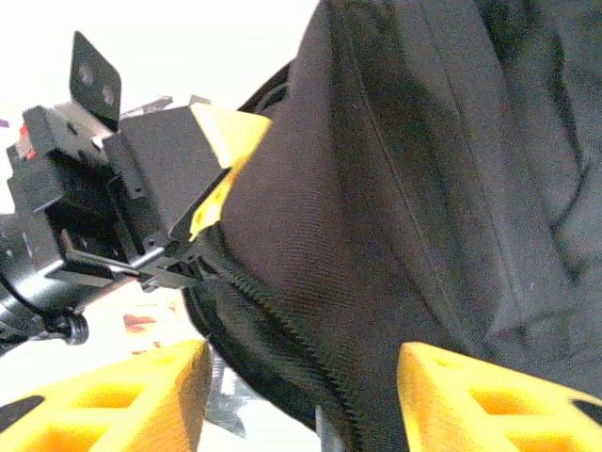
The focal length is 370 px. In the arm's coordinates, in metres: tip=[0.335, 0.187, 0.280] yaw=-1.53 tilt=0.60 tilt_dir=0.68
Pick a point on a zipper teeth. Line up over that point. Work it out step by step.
Zipper teeth: pixel (218, 261)
Going straight down, the gripper lands at: (411, 266)
Offset right in the picture ≈ -0.035 m
Offset up in the picture ≈ 0.022 m
Picture right, in the arm's axes = (cos(yaw), sin(yaw)) = (cos(-1.53), sin(-1.53)) = (0.041, -0.999)
Picture up, in the arm's axes = (-sin(yaw), cos(yaw)) = (0.999, 0.041)
Move = offset right * picture right + offset up * picture up = -0.035 * (0.041, -0.999) + 0.022 * (0.999, 0.041) = (0.021, 0.036) m
Goal = tip + move = (0.335, 0.187) + (0.021, 0.036) = (0.356, 0.223) m
Distance to move = sqrt(0.021^2 + 0.036^2) = 0.042 m
Lined up before the move (within 0.02 m)? 0.042 >= 0.02, so no
